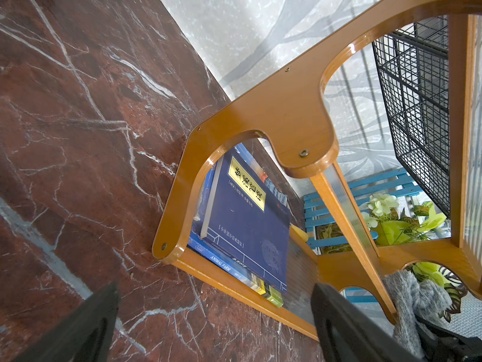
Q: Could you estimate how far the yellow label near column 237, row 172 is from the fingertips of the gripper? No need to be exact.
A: The distance from the fingertips to the yellow label near column 237, row 172 is 19 cm.
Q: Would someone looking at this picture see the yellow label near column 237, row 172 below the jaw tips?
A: No.
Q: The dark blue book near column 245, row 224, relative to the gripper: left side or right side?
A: Measured against the claw, the dark blue book near column 245, row 224 lies right.
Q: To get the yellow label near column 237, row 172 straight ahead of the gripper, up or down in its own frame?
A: In the gripper's own frame, the vertical direction toward the yellow label near column 237, row 172 is down.
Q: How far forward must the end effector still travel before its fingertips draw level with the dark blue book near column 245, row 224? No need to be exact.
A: The forward offset of the dark blue book near column 245, row 224 from the gripper's fingertips along the gripper's axis is 15 cm.
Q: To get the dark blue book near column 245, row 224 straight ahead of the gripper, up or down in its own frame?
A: For pointing at the dark blue book near column 245, row 224, the required vertical shift in the gripper's own frame is down.
